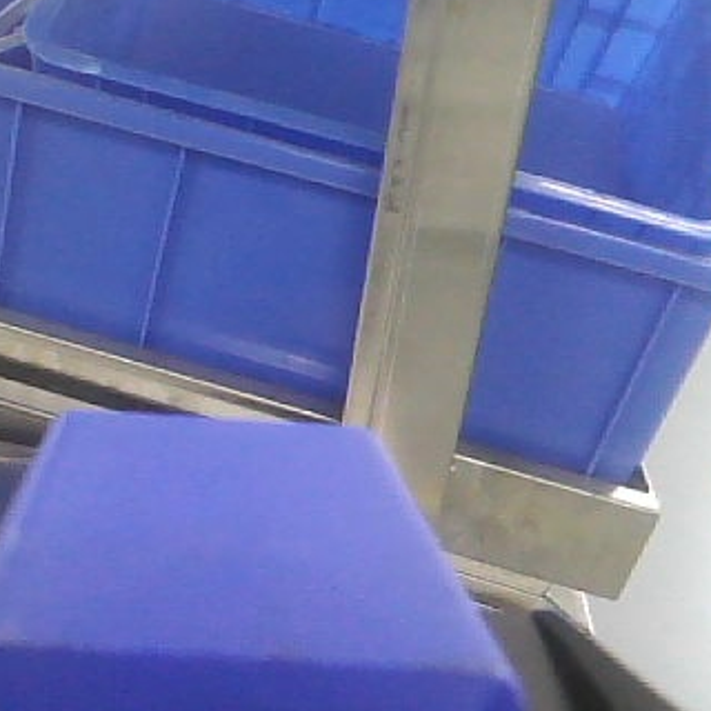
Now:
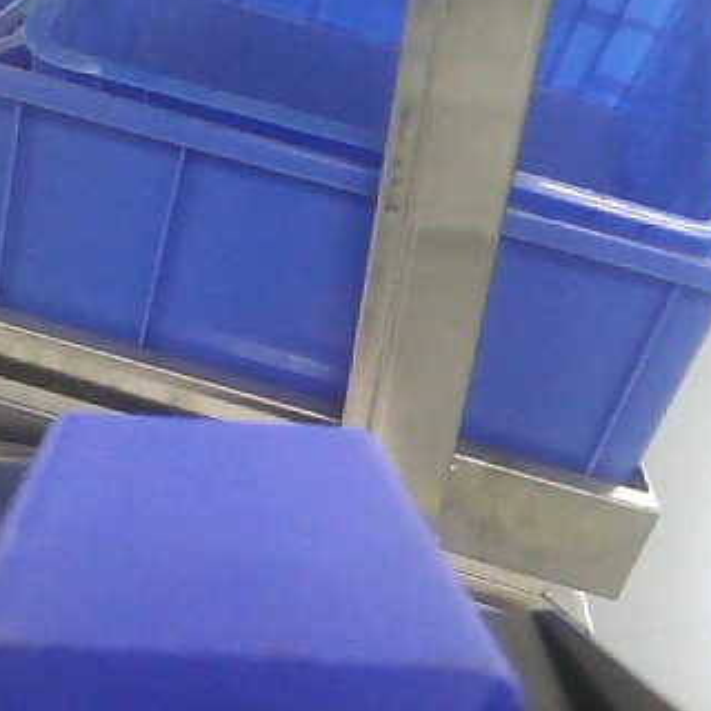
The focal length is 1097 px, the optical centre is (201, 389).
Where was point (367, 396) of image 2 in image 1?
[368, 396]
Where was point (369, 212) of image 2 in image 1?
[370, 212]
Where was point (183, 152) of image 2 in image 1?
[183, 152]
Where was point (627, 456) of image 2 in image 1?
[628, 456]
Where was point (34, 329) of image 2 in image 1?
[34, 330]
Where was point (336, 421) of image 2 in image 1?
[336, 421]
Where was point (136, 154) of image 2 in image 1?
[136, 154]
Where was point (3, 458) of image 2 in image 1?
[3, 459]
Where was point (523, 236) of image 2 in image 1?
[523, 236]
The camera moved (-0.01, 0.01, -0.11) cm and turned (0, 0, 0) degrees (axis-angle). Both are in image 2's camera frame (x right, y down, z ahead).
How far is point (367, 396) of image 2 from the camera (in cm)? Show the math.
Same point in image 1: (368, 396)
Lens distortion: small
Corrected for the turn = (368, 396) rotated by (0, 0, 0) degrees = (368, 396)
Disparity in x = 368 - 367 = 1 px, too small to triangulate
Depth by eye ≈ 60.4 cm
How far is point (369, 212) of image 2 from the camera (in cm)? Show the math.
Same point in image 1: (370, 212)
Lens distortion: small
Corrected for the turn = (370, 212) rotated by (0, 0, 0) degrees = (370, 212)
Disparity in x = 370 - 369 = 1 px, too small to triangulate
Depth by eye ≈ 63.1 cm
